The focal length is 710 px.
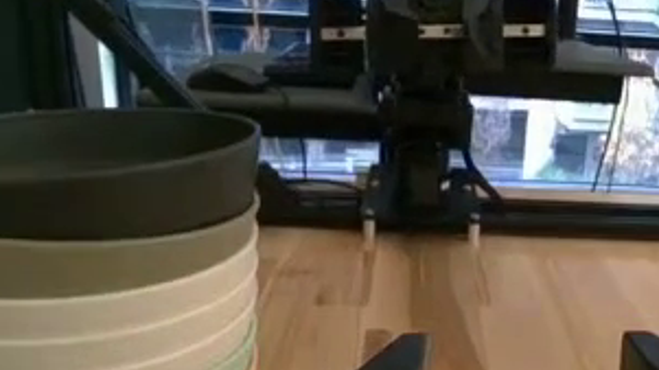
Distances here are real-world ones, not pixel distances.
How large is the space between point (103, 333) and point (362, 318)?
307mm

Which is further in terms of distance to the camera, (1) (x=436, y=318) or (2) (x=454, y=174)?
(2) (x=454, y=174)

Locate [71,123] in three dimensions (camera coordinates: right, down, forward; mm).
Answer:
(-122, -29, 378)

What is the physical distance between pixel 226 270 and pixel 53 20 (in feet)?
1.720

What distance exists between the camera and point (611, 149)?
12.534 feet

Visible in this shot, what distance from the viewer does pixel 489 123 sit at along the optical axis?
3.675 meters

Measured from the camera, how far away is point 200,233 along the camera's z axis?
11.03 inches

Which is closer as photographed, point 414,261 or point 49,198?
point 49,198

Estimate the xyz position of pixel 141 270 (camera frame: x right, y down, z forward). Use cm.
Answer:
(-6.5, 3.1, 26.7)

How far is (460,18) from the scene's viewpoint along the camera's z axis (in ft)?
1.771

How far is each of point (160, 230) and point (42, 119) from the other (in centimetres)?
13.9

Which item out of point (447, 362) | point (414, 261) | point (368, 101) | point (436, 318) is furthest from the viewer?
point (368, 101)

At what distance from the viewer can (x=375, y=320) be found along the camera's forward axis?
54.6cm

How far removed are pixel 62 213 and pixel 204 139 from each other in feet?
0.392

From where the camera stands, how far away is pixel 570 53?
1.236 m

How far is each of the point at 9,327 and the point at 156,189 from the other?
2.61 inches

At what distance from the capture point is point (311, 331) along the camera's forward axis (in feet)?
1.744

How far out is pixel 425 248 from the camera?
2.302ft

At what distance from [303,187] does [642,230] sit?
0.395 metres

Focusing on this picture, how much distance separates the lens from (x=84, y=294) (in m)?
0.260

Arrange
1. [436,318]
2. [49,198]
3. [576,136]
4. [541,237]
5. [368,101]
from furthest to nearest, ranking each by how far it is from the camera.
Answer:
[576,136]
[368,101]
[541,237]
[436,318]
[49,198]

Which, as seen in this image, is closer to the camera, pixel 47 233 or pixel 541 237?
pixel 47 233

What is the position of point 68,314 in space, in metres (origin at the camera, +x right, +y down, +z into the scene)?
(-0.087, 0.045, 0.260)
